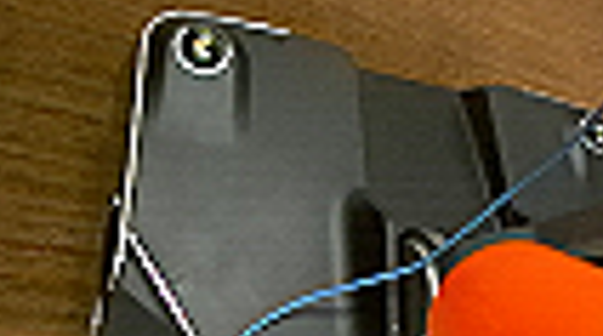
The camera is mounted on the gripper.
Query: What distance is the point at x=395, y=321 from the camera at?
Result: 42.1 centimetres
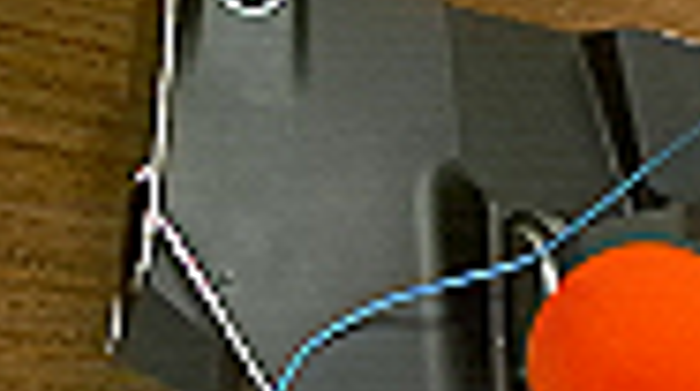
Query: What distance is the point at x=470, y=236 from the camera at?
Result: 48.2 centimetres
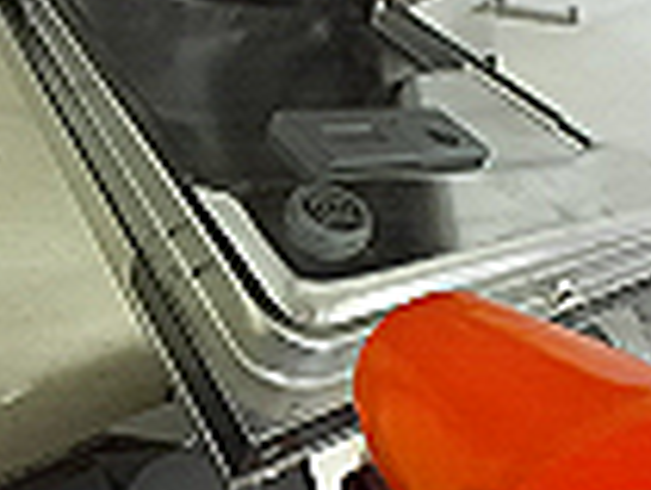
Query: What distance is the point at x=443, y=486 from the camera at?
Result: 11.6 centimetres
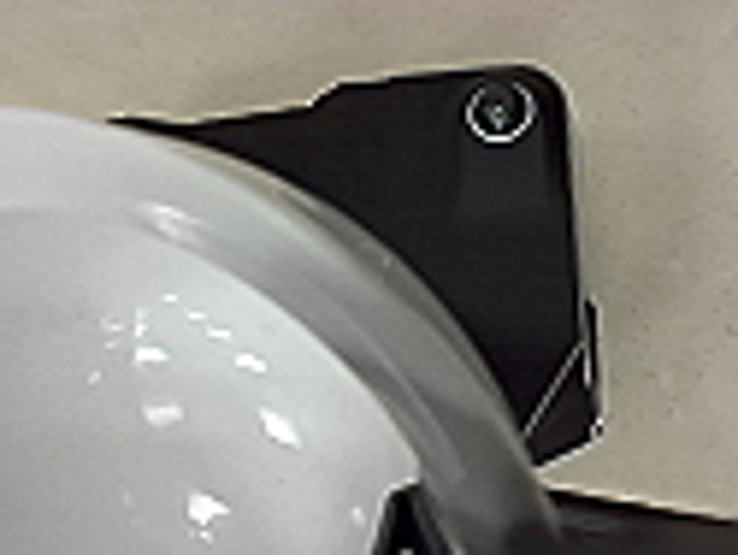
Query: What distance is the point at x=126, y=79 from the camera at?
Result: 86.6 centimetres
